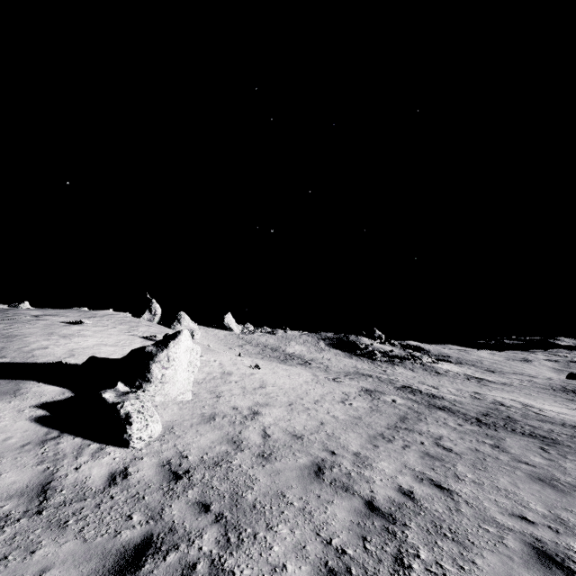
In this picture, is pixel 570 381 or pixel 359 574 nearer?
pixel 359 574

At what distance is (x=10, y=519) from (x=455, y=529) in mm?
6914

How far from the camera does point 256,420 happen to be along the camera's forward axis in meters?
9.81

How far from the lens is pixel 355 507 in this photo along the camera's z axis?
530 cm

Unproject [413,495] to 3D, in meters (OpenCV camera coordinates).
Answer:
(2.60, 4.29, 5.95)

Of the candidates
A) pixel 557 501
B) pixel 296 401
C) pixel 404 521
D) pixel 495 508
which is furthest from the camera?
pixel 296 401

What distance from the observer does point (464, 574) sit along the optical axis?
381 cm

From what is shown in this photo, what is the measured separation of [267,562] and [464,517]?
12.5 ft

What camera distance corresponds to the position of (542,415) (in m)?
16.7

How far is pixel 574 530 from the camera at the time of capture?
5.10 m

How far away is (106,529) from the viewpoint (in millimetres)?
4113

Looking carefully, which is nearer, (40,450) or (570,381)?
(40,450)

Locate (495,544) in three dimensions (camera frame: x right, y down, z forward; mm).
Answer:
(3247, 4008, 4508)

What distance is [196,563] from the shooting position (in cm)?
364

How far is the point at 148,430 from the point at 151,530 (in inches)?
118

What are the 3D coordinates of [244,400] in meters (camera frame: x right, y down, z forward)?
(-1.78, 4.60, 11.72)

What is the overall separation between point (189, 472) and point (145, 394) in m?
3.11

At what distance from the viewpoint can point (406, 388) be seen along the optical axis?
2258cm

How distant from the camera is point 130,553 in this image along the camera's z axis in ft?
12.1

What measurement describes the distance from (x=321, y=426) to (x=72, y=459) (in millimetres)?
7398

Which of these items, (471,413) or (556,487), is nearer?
(556,487)

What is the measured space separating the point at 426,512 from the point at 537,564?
159 centimetres

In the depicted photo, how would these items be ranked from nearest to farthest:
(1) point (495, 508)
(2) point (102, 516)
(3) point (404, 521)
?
(2) point (102, 516), (3) point (404, 521), (1) point (495, 508)
